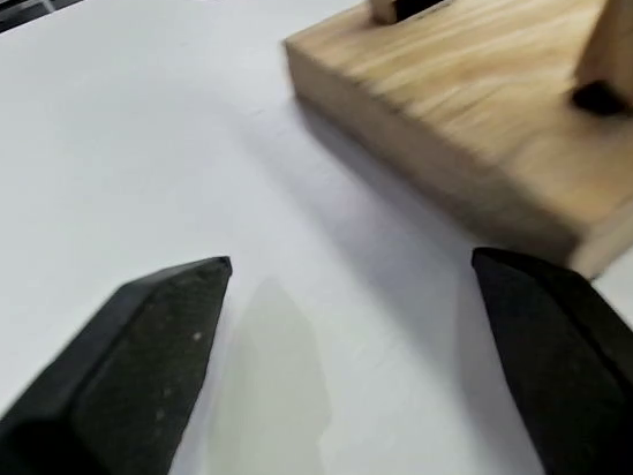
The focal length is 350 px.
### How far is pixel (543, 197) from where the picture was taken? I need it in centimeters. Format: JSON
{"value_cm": 8}

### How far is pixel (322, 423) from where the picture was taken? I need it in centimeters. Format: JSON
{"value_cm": 8}

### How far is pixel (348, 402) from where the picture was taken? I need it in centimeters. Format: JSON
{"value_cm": 9}

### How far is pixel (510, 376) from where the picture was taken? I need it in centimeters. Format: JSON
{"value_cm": 8}

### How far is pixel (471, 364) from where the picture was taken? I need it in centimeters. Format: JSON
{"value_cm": 8}

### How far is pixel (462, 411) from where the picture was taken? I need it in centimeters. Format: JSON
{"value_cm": 8}

